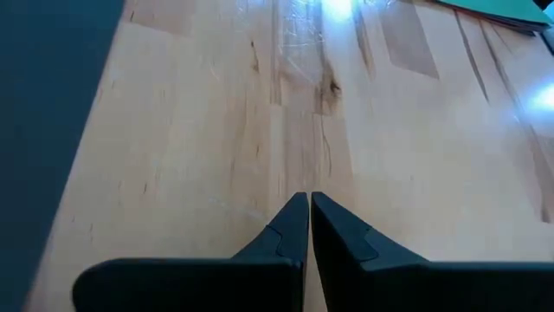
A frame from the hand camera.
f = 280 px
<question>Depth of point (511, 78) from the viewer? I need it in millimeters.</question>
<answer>244 millimeters.</answer>
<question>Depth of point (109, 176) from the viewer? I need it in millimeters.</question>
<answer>103 millimeters.</answer>
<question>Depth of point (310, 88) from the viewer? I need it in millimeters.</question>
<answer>157 millimeters.</answer>
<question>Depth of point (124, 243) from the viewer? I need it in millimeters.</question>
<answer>95 millimeters.</answer>
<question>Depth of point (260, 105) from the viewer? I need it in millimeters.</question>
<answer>140 millimeters.</answer>
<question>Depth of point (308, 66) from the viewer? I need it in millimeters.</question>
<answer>165 millimeters.</answer>
